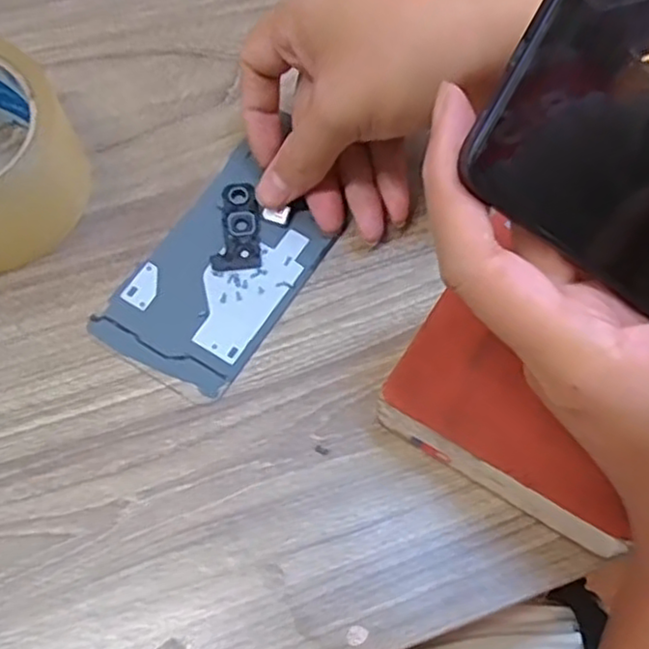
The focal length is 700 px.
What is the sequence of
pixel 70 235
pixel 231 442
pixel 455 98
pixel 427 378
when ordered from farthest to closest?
pixel 70 235, pixel 231 442, pixel 427 378, pixel 455 98

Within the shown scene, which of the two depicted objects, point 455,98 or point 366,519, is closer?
point 455,98

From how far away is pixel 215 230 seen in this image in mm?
350

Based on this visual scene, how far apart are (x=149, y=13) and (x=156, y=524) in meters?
0.282

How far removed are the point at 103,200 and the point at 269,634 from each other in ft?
0.732

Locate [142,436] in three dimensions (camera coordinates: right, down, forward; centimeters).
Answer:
(-8.0, 5.0, 31.1)

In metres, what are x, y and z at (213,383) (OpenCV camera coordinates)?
(-0.049, 0.028, 0.320)

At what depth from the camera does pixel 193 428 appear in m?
0.312

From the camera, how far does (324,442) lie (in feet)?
1.010

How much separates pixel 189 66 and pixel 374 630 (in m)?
0.302

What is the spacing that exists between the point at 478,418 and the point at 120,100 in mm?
255

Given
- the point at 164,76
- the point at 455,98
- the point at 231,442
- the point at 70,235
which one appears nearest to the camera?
the point at 455,98

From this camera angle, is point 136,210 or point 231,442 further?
point 136,210

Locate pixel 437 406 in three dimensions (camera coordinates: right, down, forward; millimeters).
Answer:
(45, 33, 269)

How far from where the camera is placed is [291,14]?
0.302 metres

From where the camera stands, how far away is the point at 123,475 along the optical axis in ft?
0.995

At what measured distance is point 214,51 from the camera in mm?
400

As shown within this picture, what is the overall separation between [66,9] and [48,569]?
0.989ft

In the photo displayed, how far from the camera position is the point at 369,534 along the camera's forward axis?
11.44 inches

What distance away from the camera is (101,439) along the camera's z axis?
1.018 feet

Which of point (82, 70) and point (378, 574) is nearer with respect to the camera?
point (378, 574)

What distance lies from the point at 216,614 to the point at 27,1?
34.4 centimetres

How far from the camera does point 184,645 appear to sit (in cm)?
27.3
